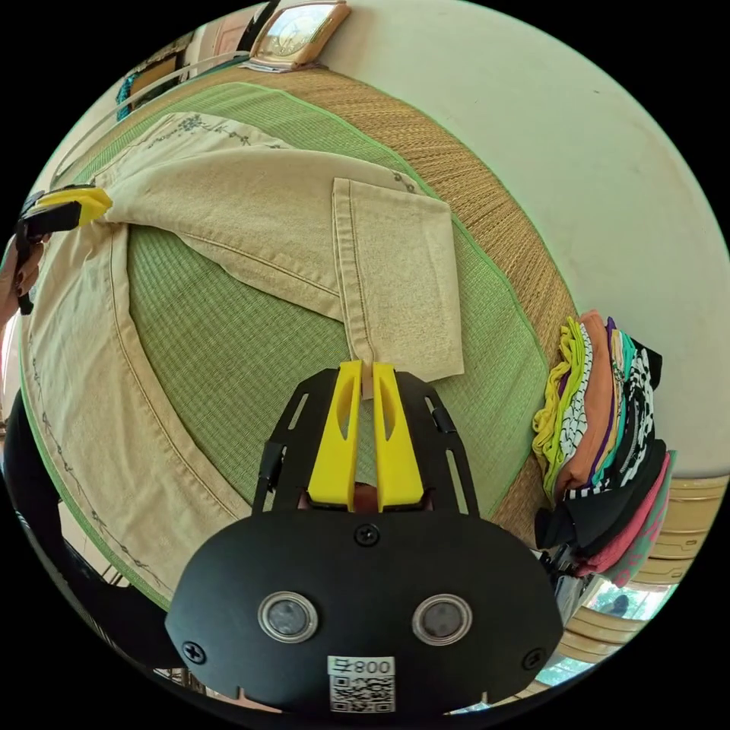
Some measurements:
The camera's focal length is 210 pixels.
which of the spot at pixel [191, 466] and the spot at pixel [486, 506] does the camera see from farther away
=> The spot at pixel [486, 506].
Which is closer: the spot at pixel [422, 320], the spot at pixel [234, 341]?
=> The spot at pixel [234, 341].
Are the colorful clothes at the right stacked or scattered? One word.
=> Stacked
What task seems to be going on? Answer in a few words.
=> Folding a pair of pants
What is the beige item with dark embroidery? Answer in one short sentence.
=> It is a pair of pants.
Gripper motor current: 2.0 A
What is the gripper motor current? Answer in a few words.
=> 2.0 A
